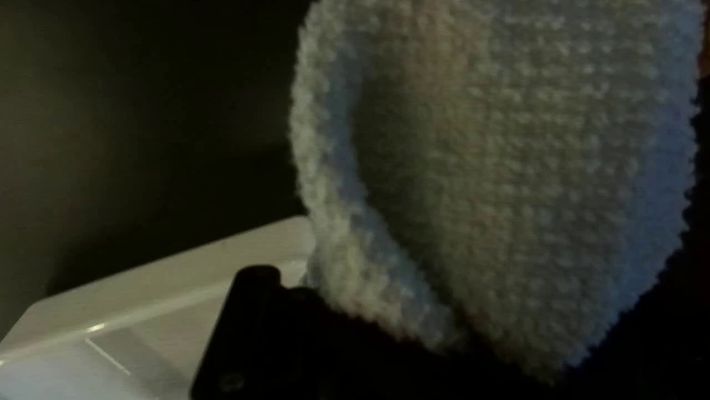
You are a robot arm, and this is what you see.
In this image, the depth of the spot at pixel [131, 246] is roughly 404 millimeters.
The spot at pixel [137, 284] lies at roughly 370 millimeters from the camera.
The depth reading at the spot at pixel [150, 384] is 567 millimeters.
